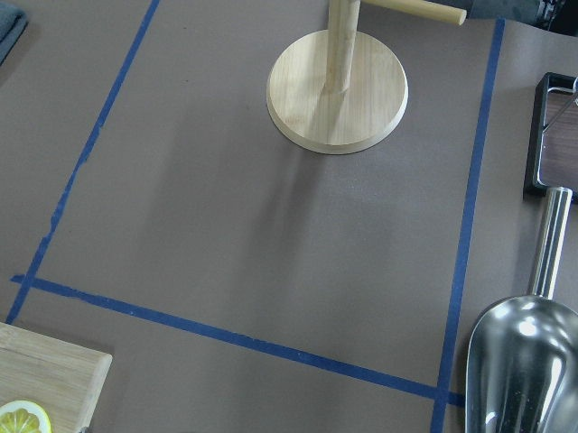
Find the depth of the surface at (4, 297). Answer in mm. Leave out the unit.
405
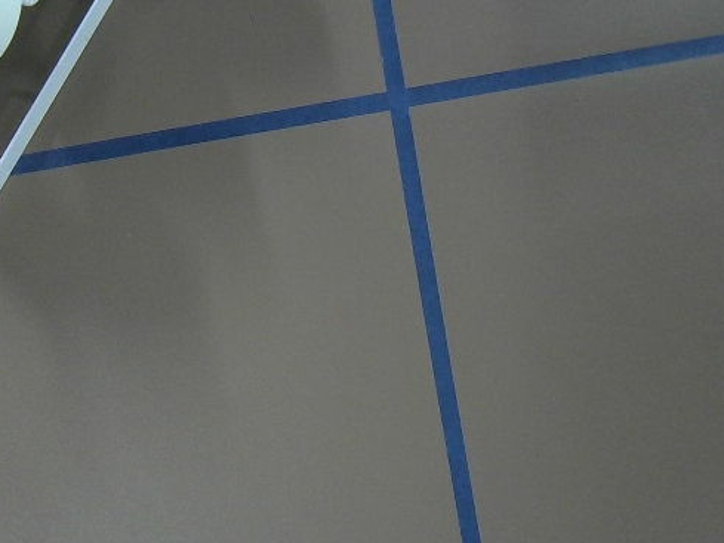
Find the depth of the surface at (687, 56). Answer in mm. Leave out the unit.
367
